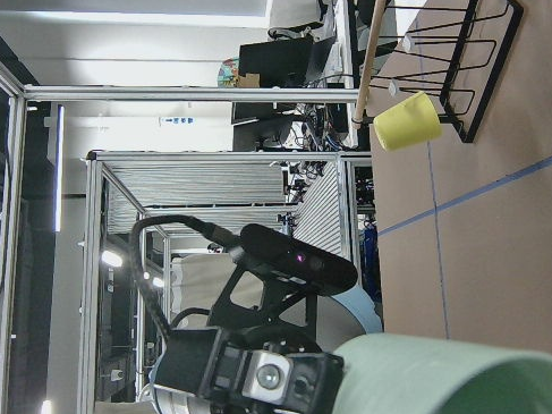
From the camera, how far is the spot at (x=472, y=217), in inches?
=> about 33.0 in
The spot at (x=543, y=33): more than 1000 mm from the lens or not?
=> no
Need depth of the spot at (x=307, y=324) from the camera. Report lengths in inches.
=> about 14.9 in
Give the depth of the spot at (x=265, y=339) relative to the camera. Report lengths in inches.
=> about 12.6 in
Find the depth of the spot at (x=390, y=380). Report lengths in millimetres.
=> about 189 mm
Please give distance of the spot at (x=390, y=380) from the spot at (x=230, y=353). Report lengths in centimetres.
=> about 8.1 cm
